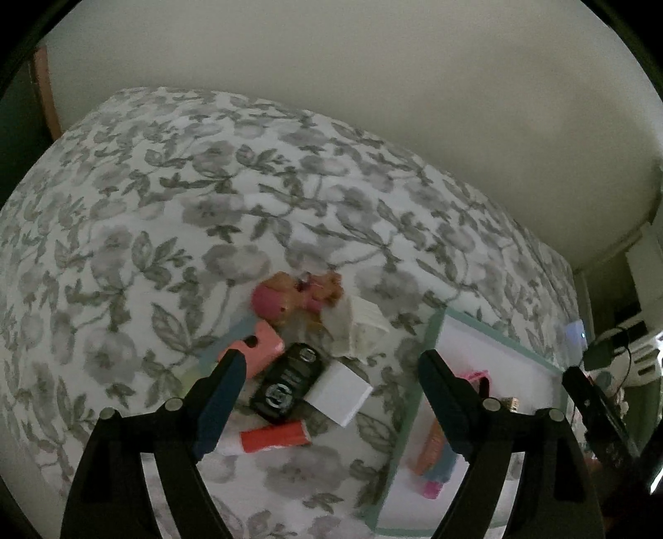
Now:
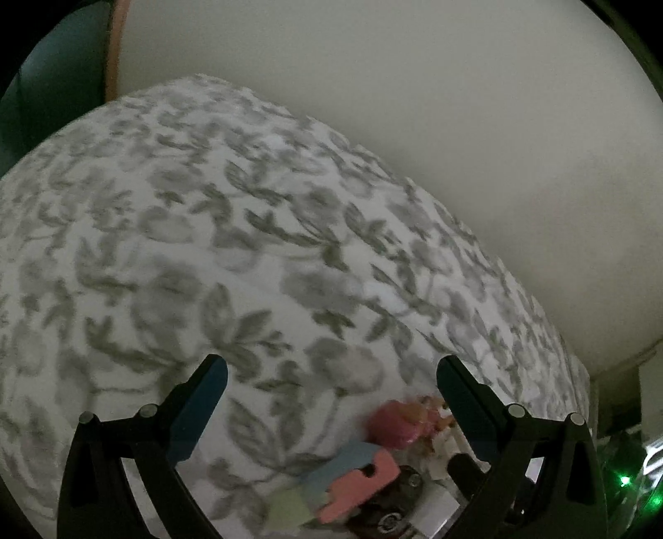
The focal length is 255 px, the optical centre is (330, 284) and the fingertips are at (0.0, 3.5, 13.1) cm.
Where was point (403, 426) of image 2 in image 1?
[270, 295]
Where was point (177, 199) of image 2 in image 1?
[113, 189]
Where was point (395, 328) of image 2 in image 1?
[275, 224]
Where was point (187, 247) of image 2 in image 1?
[121, 215]
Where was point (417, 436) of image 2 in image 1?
[291, 305]
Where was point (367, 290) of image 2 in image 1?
[248, 201]
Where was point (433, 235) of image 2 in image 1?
[327, 148]
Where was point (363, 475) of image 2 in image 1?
[247, 346]
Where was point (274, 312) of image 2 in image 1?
[179, 237]
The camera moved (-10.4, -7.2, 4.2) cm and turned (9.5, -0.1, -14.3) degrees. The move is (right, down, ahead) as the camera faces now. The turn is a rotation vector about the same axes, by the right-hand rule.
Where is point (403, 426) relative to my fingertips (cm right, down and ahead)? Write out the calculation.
In image 1: (270, 295)
Lens distortion: too large to triangulate
Depth: about 15.2 cm
Right of the camera: about 5.0 cm
Down from the camera: about 9.8 cm
From the fingertips = (right, down, depth) - fingertips = (5.0, 9.8, 15.2) - (0.0, 3.5, 13.1) = (5.0, 6.3, 2.1) cm
If I closed now, would that point be between the fingertips? no
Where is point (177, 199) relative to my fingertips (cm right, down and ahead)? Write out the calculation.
In image 1: (113, 189)
Lens distortion: too large to triangulate
Depth: about 21.9 cm
Right of the camera: about -15.9 cm
Down from the camera: about -8.9 cm
From the fingertips = (right, down, depth) - fingertips = (-15.9, -8.9, 21.9) - (0.0, 3.5, 13.1) = (-15.9, -12.4, 8.8) cm
If I closed now, would that point be between the fingertips? no
